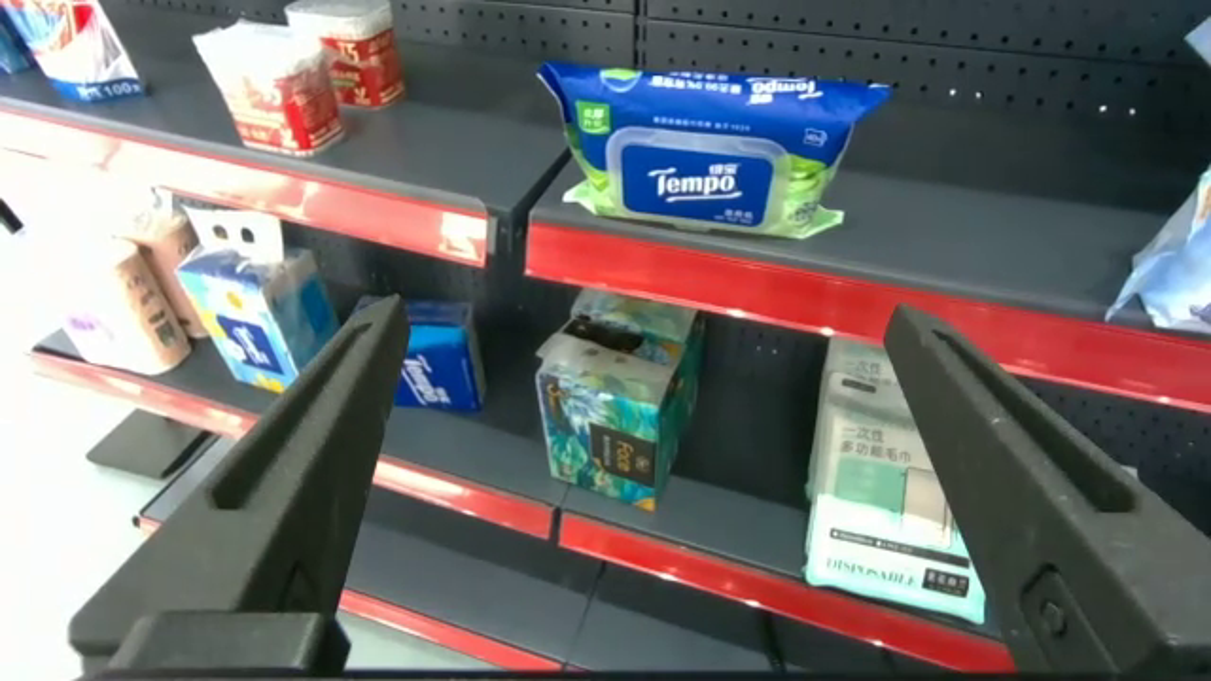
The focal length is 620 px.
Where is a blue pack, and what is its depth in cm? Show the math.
Location: (708, 150)
Edge pixels: (706, 228), (715, 75)
Apparent span = sqrt((715 - 706)^2 + (228 - 75)^2) = 153 px
Physical span ≈ 9.3 cm
Distance = focal length * physical span / apparent span = 620 * 9.3 / 153 = 37.7 cm
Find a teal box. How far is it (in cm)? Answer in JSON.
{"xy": [262, 305], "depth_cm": 68.6}
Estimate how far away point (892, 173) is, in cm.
47.7
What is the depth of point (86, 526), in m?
1.225
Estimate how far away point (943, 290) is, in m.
0.373
